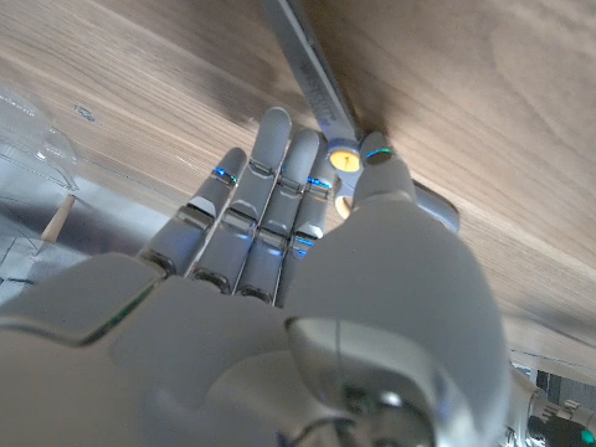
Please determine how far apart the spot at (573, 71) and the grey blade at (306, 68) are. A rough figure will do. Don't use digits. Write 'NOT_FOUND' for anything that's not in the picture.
Eighty-four millimetres.
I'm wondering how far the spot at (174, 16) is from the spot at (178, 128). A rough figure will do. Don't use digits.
One hundred eight millimetres.
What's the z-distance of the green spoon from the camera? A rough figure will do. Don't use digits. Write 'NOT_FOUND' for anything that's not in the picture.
NOT_FOUND
